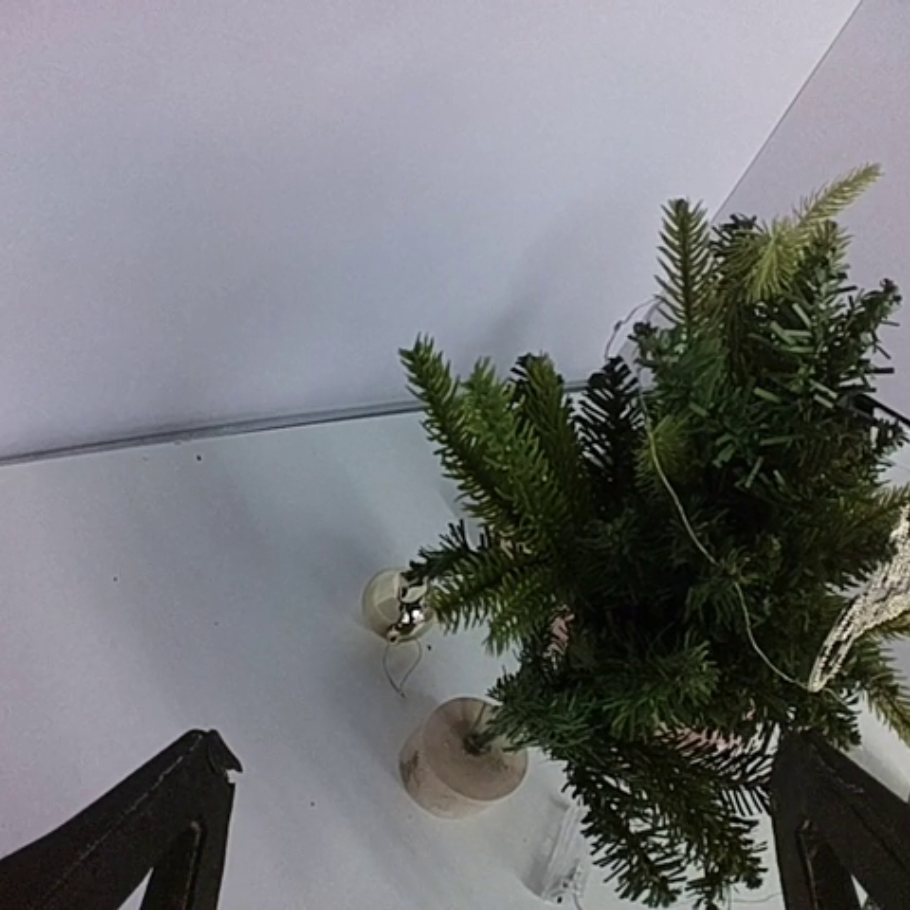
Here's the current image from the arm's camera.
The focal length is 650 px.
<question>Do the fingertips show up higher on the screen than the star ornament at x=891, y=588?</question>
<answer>No</answer>
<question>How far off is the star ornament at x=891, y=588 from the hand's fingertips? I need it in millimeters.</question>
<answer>168 millimeters</answer>
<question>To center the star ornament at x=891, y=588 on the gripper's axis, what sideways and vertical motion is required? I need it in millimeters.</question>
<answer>134 millimeters right, then 41 millimeters down</answer>
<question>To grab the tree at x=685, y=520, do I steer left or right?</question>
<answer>Right</answer>
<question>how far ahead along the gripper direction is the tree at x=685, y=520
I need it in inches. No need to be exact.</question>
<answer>3 inches</answer>
